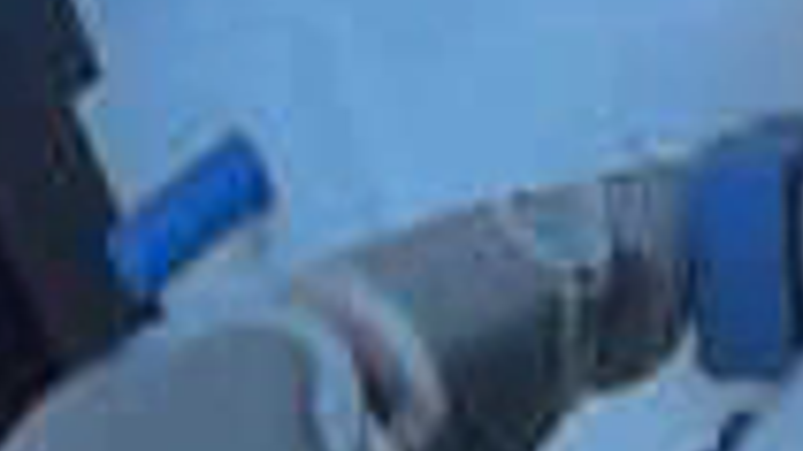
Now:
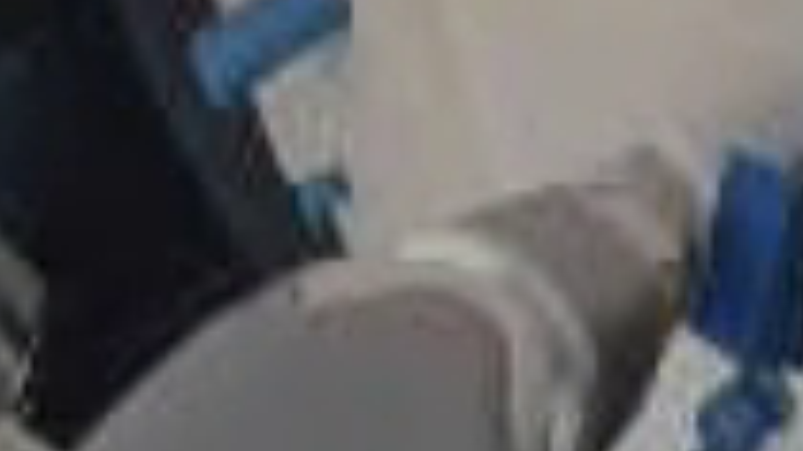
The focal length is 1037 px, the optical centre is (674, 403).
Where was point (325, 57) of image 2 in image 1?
[245, 243]
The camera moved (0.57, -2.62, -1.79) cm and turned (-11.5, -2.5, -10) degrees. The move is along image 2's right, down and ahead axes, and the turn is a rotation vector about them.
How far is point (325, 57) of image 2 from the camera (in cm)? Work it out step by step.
Match in image 1: (245, 243)
Lens distortion: too large to triangulate
Depth ~ 27.5 cm
